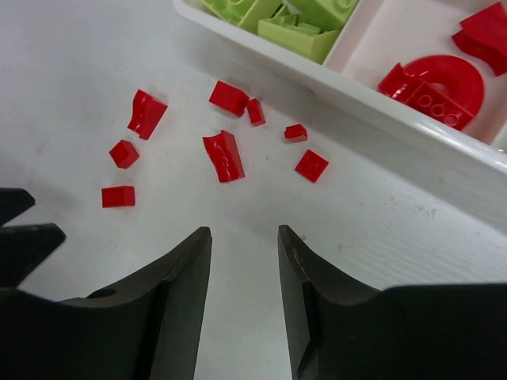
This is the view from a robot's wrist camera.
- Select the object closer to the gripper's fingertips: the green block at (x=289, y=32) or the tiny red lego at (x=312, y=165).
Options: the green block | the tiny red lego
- the tiny red lego
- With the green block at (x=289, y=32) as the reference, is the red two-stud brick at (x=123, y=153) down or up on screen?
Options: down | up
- down
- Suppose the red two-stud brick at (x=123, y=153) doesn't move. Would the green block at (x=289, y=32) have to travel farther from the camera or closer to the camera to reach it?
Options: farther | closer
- farther
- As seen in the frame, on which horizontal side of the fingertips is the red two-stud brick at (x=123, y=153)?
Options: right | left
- left
